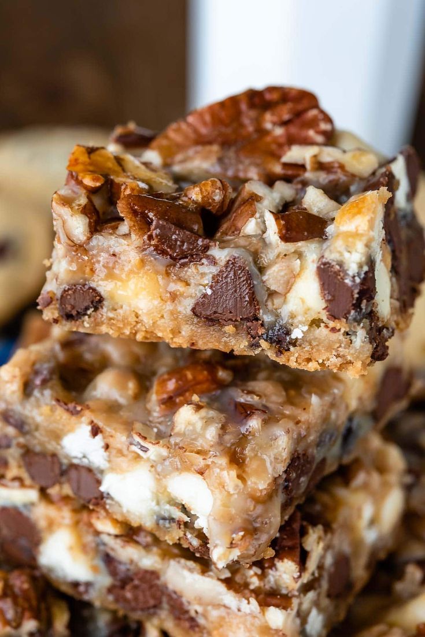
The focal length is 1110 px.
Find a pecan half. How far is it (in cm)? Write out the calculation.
Position in the image: (243, 135)
Edges: (161, 155), (326, 114)
Size in pixels = √((326 − 161)² + (155 − 114)²) = 170 px
True size ≈ 2.8 cm
Depth = focal length × true size ÷ size in pixels = 1110 × 2.8 ÷ 170 = 18.3 cm
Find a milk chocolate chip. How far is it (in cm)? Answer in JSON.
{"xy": [229, 295], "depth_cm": 15.7}
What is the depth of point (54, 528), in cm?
18.4
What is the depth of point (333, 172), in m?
0.174
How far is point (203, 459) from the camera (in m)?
0.158
